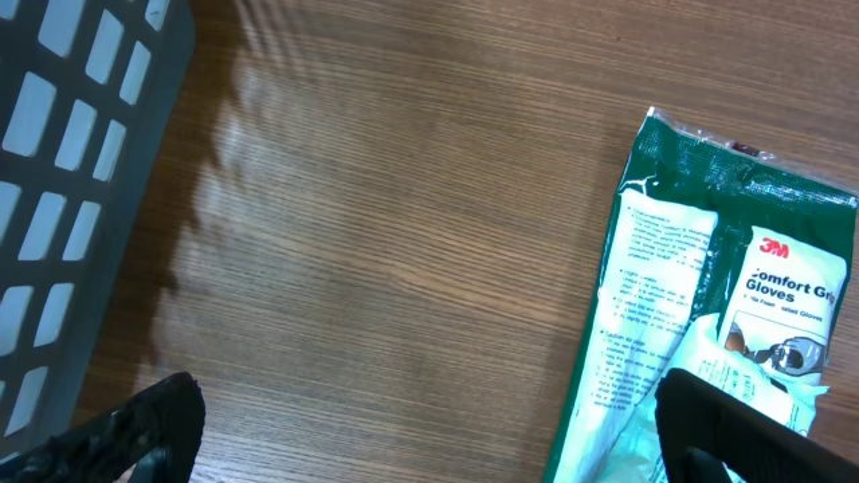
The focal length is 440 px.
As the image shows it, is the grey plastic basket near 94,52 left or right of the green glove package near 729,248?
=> Left
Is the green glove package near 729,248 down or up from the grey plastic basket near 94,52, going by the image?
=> Down
